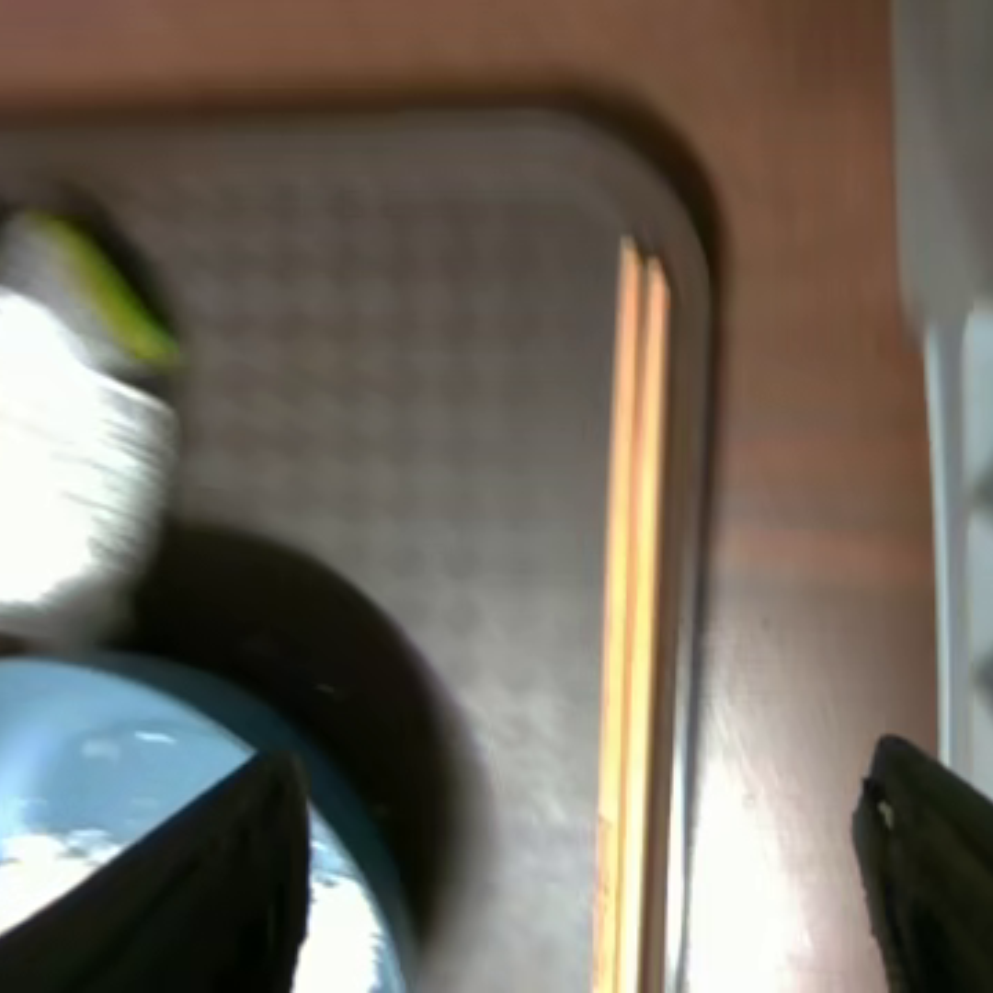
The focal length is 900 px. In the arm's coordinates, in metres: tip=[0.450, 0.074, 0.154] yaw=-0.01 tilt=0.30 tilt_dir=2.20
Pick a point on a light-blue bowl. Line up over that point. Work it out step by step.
Light-blue bowl: pixel (28, 746)
Going straight down, the gripper lands at: (674, 513)
Gap right in the picture ≈ -0.219 m
Gap up in the picture ≈ -0.091 m
Picture right, in the arm's axes = (cos(yaw), sin(yaw)) = (cos(-0.01), sin(-0.01)) = (1.000, -0.010)
Picture up, in the arm's axes = (-sin(yaw), cos(yaw)) = (0.010, 1.000)
Move = gap right × picture right + gap up × picture up = -0.219 × (1.000, -0.010) + (-0.091) × (0.010, 1.000) = (-0.220, -0.089) m
New position = tip + move = (0.450, 0.074) + (-0.220, -0.089) = (0.230, -0.015) m
Length of the move = √((-0.220)² + (-0.089)²) = 0.237 m
Already lined up (within 0.02 m)? 0.237 ≥ 0.02, so no
